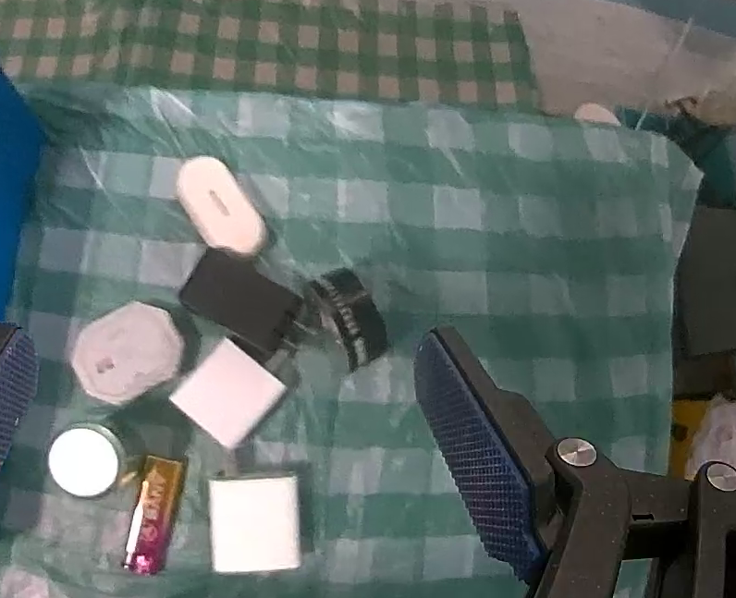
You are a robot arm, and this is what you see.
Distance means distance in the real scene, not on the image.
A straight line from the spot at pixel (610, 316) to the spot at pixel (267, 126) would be 291 millimeters long.
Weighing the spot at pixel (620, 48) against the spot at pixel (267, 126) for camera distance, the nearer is the spot at pixel (267, 126).
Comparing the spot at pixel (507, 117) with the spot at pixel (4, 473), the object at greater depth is the spot at pixel (507, 117).
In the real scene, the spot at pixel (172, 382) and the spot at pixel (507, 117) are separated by 306 millimeters, point to point.
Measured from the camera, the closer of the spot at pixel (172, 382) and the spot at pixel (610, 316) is the spot at pixel (172, 382).
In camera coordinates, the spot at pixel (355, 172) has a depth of 389 millimeters.
